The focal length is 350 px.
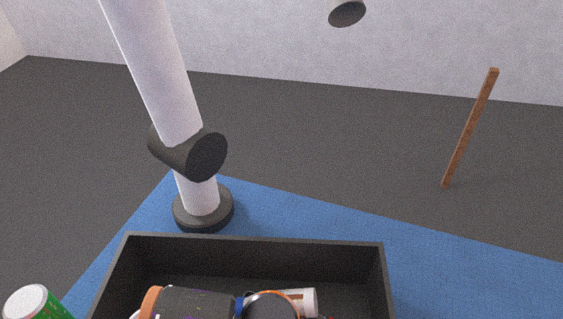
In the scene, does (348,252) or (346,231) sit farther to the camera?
(346,231)

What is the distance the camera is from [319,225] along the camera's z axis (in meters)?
0.70

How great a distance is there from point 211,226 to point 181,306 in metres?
0.26

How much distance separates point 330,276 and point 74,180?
1.74 m

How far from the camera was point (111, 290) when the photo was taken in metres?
0.50

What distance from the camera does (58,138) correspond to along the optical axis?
6.992 ft

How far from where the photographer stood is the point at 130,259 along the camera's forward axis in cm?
55.6

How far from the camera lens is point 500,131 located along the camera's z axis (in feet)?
6.95

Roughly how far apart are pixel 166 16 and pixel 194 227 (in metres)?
0.38

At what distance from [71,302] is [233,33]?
2.15 m

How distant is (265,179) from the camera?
185.6cm

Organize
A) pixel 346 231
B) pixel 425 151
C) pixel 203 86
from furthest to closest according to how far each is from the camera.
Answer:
pixel 203 86
pixel 425 151
pixel 346 231

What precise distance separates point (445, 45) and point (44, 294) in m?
2.35

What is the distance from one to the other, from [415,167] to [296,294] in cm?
155.5

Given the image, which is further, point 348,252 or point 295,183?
point 295,183

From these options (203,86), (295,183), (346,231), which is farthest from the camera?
(203,86)

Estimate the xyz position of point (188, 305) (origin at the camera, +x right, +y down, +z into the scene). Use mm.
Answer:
(-111, 173, 418)

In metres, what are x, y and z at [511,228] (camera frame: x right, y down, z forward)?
(1.049, 0.313, 1.605)

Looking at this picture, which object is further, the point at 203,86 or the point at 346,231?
the point at 203,86

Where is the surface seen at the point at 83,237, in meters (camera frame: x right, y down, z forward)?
(-0.903, 0.356, 1.603)

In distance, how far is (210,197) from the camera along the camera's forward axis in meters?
0.66

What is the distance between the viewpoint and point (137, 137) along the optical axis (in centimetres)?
212.9

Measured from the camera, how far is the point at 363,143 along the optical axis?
2.06 m
